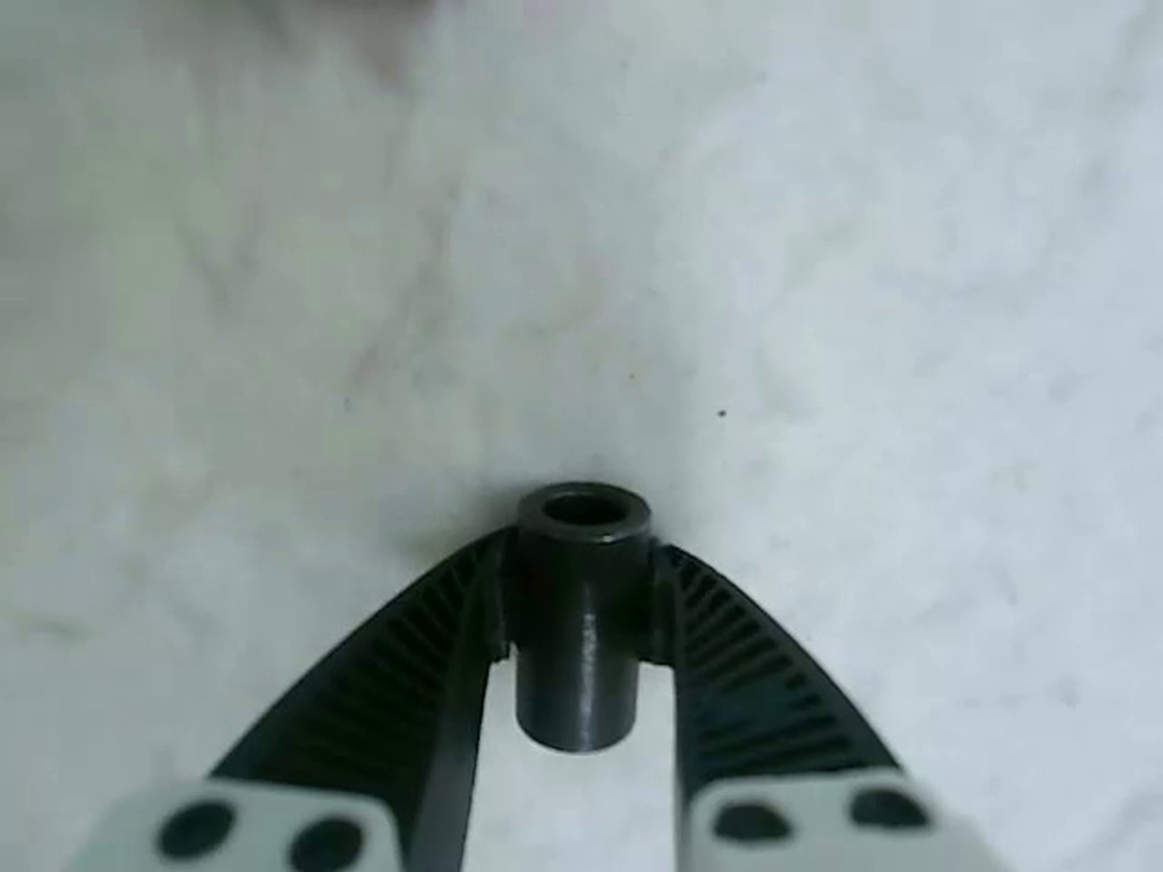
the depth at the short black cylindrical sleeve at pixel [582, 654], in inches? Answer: about 4.4 inches
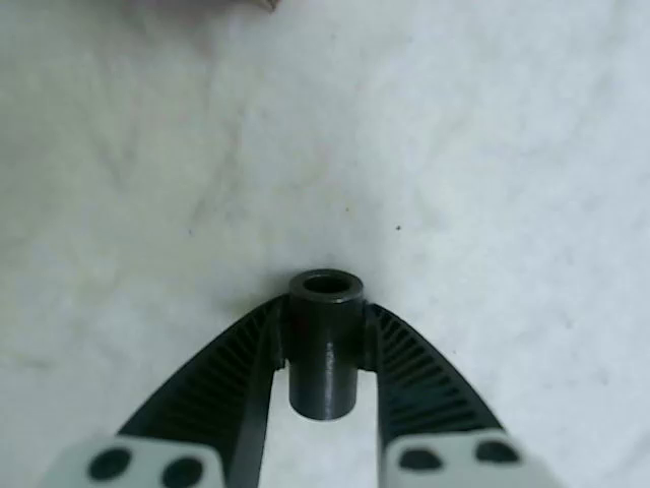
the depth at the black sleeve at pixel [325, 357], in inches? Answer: about 4.3 inches
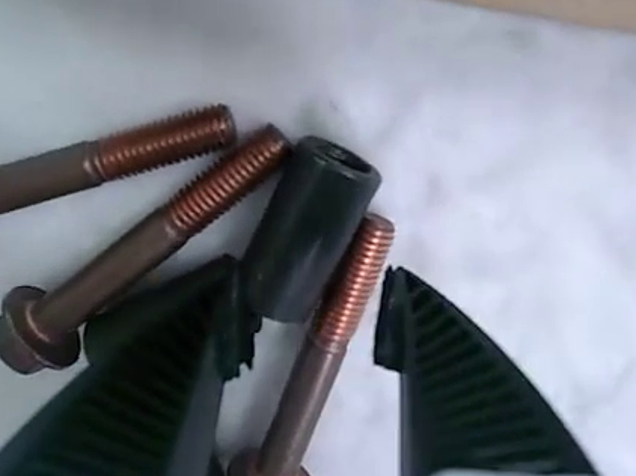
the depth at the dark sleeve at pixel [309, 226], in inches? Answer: about 5.1 inches
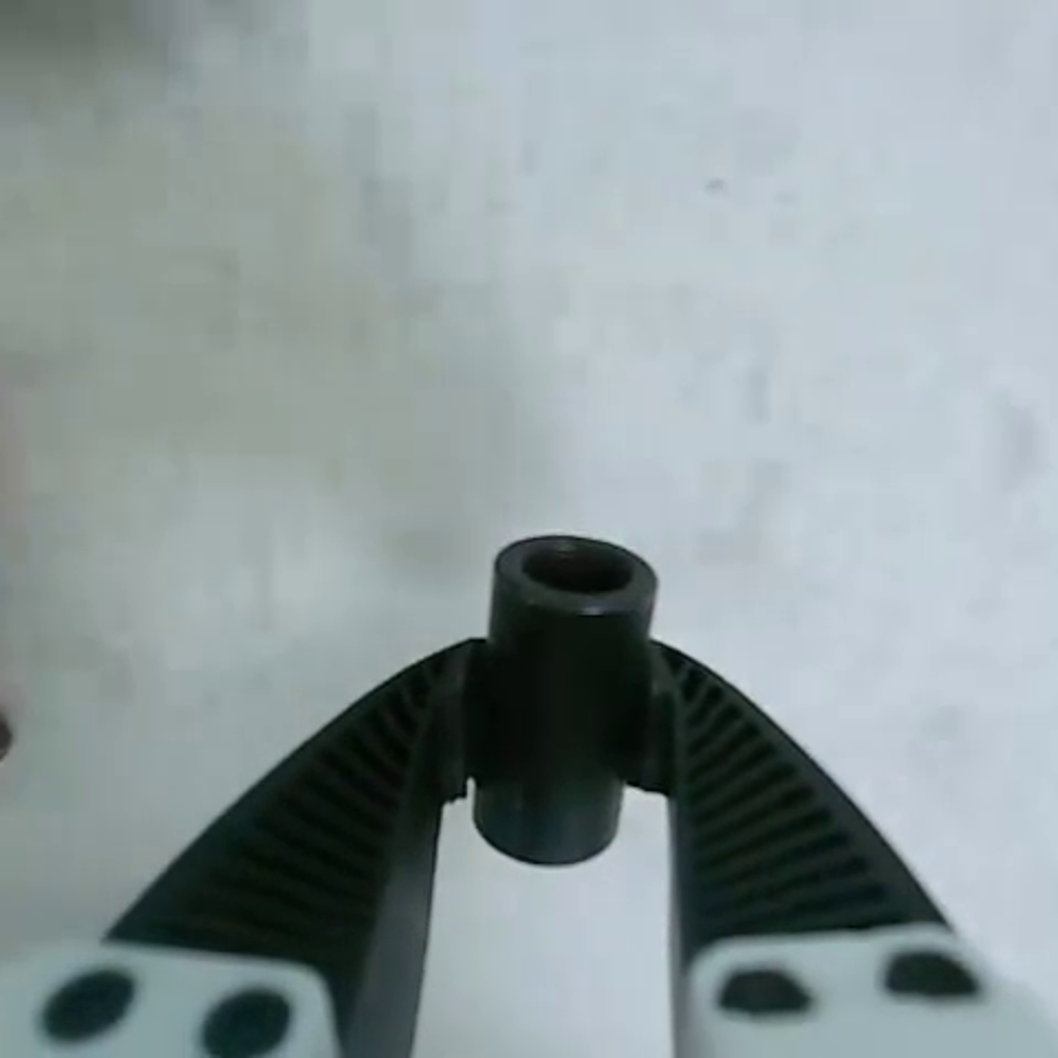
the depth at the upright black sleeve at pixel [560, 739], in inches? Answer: about 4.6 inches
